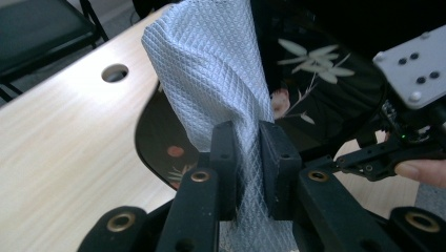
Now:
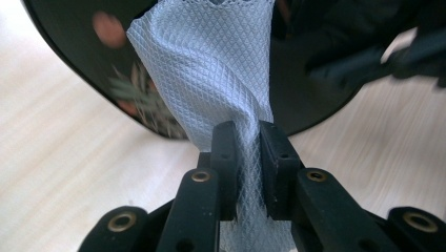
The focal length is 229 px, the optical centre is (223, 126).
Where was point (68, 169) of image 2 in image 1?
hidden
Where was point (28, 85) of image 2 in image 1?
[89, 167]
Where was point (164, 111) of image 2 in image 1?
hidden
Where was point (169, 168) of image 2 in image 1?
hidden
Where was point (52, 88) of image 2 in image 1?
[105, 168]
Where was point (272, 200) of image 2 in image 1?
on the gripper
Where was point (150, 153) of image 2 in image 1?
hidden
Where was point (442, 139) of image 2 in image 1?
[398, 199]
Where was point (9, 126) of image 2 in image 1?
[77, 198]
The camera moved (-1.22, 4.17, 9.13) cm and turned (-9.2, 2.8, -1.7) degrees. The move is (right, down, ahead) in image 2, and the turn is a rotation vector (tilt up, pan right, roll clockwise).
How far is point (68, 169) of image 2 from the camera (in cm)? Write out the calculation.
Match in image 1: hidden, so can't triangulate
Depth by eye ≈ 19.9 cm
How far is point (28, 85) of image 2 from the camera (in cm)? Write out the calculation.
Match in image 1: (89, 167)
Lens distortion: small
With the camera's turn undone = (89, 167) rotated by (9.2, -2.8, 1.7) degrees = (75, 126)
Shift in x = 75 − 28 = 47 px
Pixels from centre = 75 − 223 = -148 px
Depth = (focal length × move right − pixels from centre × move ahead) / shift = (229 × (-1.22) − (-148) × 9.13) / 47 = (-279.38 − (-1351.24)) / 47 = 1071.86 / 47 = 22.8 cm
